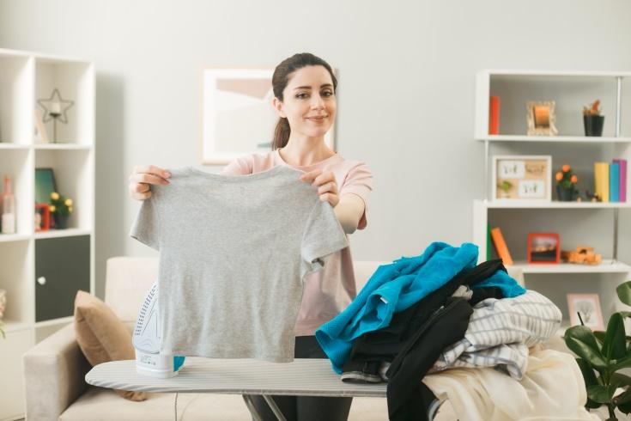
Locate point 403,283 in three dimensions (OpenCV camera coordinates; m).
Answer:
(0.19, 0.16, 1.74)

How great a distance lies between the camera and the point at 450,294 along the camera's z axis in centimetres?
175

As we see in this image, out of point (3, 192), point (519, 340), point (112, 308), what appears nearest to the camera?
point (519, 340)

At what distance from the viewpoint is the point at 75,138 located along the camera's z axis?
14.2ft

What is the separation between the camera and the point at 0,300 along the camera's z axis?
3.84 meters

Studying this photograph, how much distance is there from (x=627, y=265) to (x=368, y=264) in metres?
1.86

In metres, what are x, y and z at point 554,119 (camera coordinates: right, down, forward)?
(1.26, -0.48, 4.33)

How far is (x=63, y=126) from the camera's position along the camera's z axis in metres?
4.34

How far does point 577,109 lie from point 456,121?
0.66 metres

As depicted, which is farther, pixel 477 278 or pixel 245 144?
pixel 245 144

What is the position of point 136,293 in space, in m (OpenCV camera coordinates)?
(-0.72, 0.33, 3.31)

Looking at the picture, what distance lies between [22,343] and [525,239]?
104 inches

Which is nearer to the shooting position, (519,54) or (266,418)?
(266,418)

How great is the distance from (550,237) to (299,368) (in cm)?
286

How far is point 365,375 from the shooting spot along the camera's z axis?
1.70m

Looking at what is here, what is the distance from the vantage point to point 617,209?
4.43 metres

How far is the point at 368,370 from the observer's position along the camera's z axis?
170 centimetres

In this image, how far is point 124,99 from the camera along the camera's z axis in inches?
176

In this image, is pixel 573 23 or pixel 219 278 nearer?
pixel 219 278

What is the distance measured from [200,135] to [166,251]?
275cm

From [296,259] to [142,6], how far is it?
122 inches

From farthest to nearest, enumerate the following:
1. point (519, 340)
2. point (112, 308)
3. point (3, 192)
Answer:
point (3, 192) → point (112, 308) → point (519, 340)

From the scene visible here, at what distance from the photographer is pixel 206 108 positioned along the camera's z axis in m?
4.43
